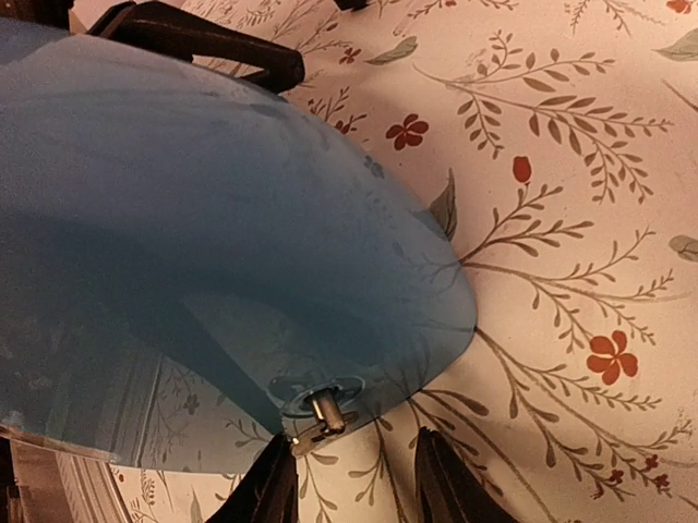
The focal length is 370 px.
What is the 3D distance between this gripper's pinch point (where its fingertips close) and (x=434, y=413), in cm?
2.5

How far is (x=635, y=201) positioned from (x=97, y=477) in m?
0.359

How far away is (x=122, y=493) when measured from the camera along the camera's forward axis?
0.184 meters

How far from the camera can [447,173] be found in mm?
121

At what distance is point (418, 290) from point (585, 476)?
0.068m

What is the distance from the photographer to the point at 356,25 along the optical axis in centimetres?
17.6

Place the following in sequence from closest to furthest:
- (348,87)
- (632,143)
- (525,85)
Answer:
(632,143) → (525,85) → (348,87)

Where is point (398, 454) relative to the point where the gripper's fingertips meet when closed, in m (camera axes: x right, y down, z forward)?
(0.013, 0.008, 0.009)

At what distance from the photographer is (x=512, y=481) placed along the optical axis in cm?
8.2

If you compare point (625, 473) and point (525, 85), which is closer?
point (625, 473)

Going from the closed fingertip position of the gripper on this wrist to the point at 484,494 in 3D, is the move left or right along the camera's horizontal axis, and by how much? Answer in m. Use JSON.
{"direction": "right", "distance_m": 0.026}

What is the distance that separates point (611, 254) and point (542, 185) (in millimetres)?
30

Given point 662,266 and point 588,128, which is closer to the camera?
point 662,266

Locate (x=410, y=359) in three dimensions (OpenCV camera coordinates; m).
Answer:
(0.015, 0.025, 0.092)

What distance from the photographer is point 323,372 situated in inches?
3.15

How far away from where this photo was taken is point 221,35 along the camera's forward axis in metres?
0.120

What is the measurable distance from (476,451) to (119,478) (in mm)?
239

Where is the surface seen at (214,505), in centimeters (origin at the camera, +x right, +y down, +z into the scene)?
(-6.3, 11.3, 13.7)

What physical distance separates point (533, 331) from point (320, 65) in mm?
167

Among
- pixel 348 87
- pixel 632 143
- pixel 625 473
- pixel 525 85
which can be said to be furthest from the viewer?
pixel 348 87

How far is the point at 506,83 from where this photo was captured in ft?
0.382

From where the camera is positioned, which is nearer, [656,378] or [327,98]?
[656,378]

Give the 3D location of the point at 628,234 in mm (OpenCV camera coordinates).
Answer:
(77, -7, 83)

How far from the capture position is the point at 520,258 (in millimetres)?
100

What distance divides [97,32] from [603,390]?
0.218 metres

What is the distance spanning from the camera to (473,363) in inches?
3.89

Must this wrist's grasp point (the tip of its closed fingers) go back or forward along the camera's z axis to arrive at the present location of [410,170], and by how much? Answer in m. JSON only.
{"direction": "forward", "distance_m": 0.036}
